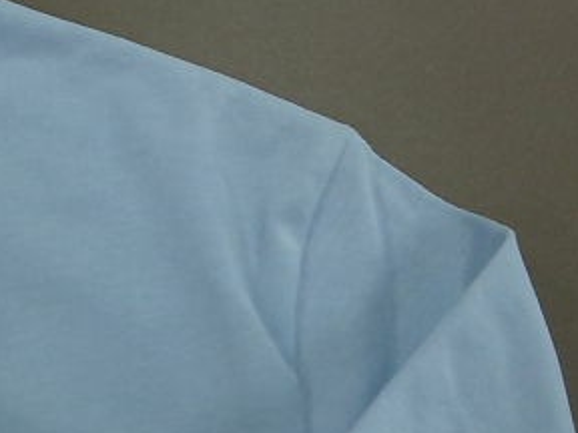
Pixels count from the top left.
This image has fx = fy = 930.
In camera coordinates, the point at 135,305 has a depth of 9.9in.
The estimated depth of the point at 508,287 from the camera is 10.0in.
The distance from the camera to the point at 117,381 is 9.5in.
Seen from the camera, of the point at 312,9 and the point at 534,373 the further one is the point at 312,9.
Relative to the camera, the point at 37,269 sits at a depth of 9.9in.
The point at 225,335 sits 10.0in from the camera.
